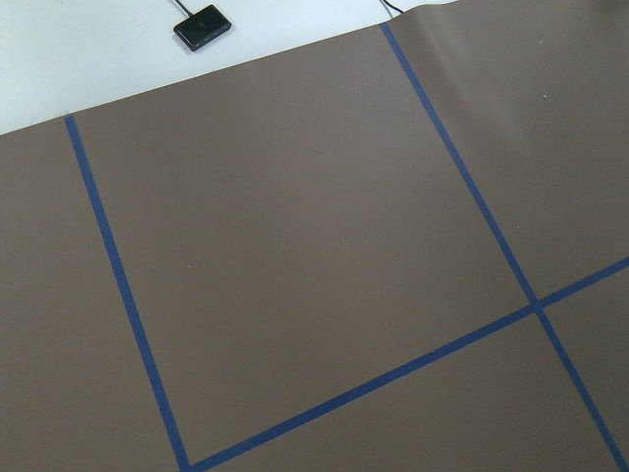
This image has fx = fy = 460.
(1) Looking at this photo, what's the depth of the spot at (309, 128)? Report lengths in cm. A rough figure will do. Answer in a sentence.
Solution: The distance from the camera to the spot at (309, 128) is 55 cm.
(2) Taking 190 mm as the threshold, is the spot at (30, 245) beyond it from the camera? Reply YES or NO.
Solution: YES
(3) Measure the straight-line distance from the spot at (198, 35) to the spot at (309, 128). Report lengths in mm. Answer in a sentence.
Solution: A straight line from the spot at (198, 35) to the spot at (309, 128) would be 243 mm long.
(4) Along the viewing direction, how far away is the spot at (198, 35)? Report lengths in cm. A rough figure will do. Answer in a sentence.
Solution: The spot at (198, 35) appears at a camera distance of 65 cm.
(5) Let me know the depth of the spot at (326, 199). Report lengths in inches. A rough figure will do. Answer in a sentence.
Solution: Along the camera's viewing axis, the spot at (326, 199) is 21 in out.
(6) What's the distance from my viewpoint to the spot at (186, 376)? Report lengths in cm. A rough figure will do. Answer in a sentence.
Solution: The depth of the spot at (186, 376) is 45 cm.
